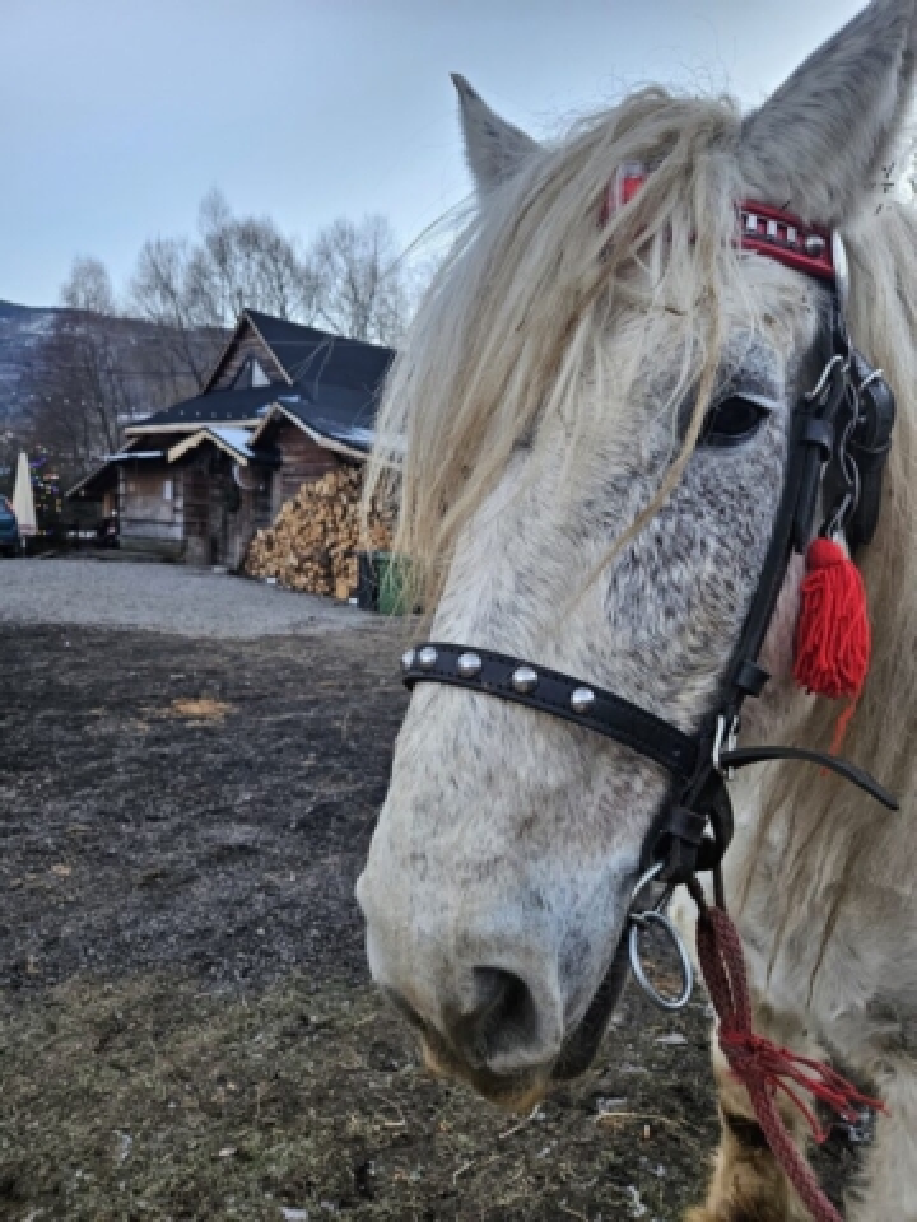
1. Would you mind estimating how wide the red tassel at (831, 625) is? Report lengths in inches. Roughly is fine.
2
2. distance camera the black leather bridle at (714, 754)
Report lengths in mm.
650
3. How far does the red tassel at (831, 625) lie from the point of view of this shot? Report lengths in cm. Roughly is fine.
66
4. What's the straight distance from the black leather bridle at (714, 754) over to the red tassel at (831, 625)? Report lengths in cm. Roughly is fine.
12
